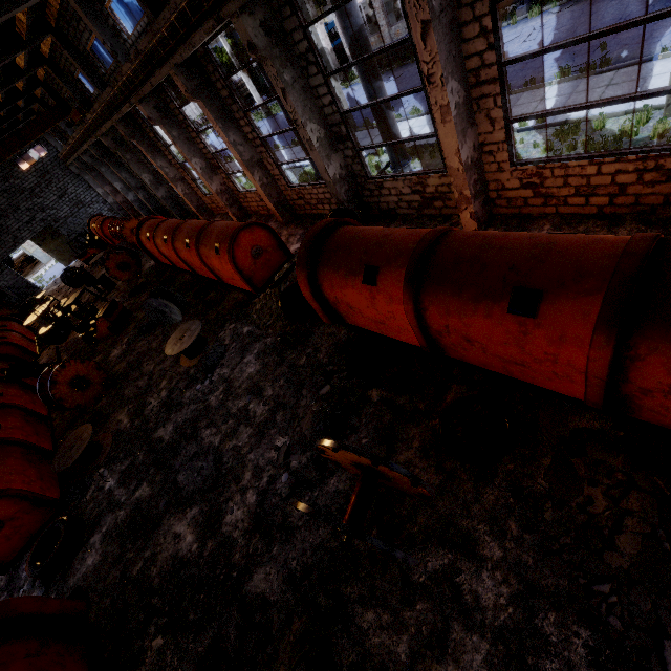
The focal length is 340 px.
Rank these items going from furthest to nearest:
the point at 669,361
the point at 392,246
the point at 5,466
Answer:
the point at 5,466 > the point at 392,246 > the point at 669,361

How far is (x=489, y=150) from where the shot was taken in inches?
307

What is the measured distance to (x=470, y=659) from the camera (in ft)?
13.8

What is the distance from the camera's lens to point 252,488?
7465mm

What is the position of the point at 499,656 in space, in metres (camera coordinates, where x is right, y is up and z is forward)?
(2.02, -3.95, 4.12)

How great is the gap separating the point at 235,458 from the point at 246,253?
7036 mm

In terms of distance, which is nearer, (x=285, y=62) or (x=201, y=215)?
(x=285, y=62)

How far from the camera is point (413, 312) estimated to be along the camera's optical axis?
6.39m

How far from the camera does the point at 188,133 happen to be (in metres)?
15.6

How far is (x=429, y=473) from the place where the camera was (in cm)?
582

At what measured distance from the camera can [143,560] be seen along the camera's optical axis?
7.49 meters

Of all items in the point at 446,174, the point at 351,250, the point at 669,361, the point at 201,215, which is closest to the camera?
the point at 669,361

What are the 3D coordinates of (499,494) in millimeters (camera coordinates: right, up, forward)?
(2526, -2445, 5164)

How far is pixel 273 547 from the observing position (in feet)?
20.8

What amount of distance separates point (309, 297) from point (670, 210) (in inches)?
302

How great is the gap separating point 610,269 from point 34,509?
1449 centimetres

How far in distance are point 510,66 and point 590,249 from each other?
16.5m

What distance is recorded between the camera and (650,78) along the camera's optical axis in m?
10.3

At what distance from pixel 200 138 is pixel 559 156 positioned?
48.2ft

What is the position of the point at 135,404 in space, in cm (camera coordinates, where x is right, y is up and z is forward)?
(-714, -245, 1199)

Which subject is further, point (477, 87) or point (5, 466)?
point (5, 466)

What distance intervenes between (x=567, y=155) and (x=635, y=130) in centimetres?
445

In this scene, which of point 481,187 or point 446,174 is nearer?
point 481,187
